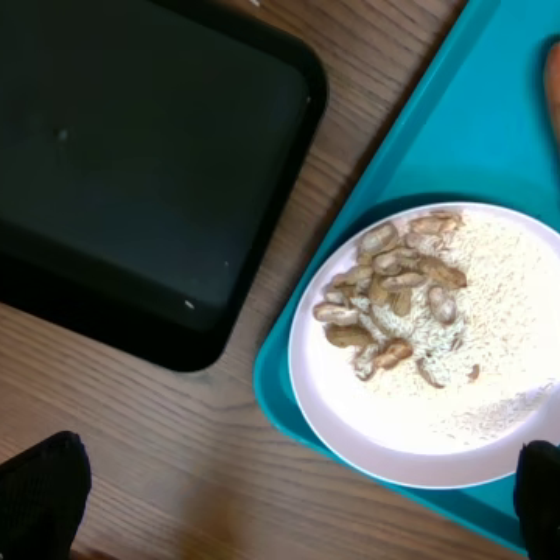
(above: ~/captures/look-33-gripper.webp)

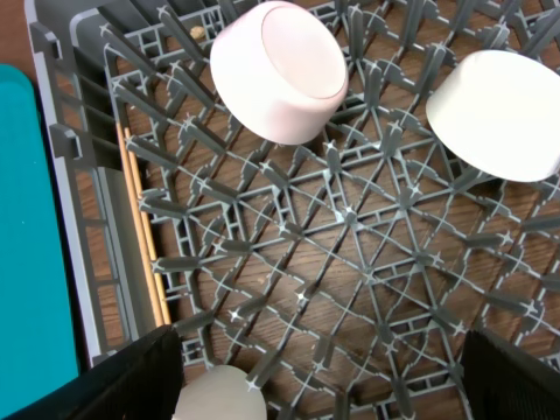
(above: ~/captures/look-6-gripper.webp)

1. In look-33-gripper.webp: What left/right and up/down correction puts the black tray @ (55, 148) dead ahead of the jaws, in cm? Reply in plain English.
The horizontal and vertical correction to target the black tray @ (55, 148) is 14.1 cm to the left and 1.4 cm up.
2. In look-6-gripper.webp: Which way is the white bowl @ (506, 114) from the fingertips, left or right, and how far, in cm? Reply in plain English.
The side offset from the fingertips to the white bowl @ (506, 114) works out to 13.1 cm to the right.
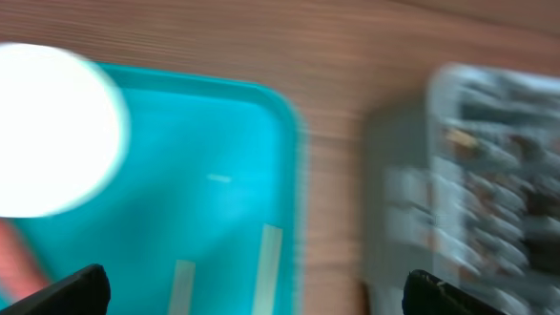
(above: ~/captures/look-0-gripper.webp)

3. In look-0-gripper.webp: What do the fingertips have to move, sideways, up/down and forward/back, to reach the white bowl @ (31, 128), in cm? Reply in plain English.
Getting the fingertips onto the white bowl @ (31, 128) requires moving 15.5 cm to the left, 0.6 cm up and 13.2 cm forward.
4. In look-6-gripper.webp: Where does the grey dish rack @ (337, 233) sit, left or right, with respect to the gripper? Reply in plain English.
To reach the grey dish rack @ (337, 233), the hand has to go right.
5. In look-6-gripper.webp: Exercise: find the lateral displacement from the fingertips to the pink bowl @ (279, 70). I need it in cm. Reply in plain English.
Compared with the fingertips, the pink bowl @ (279, 70) sits off to the side by 3.3 cm to the left.
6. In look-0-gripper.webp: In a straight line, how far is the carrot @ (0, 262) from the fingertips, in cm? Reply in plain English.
The carrot @ (0, 262) lies roughly 22.0 cm from the fingertips.
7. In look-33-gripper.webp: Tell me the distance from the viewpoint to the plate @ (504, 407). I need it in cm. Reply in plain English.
The camera is separated from the plate @ (504, 407) by 31.7 cm.
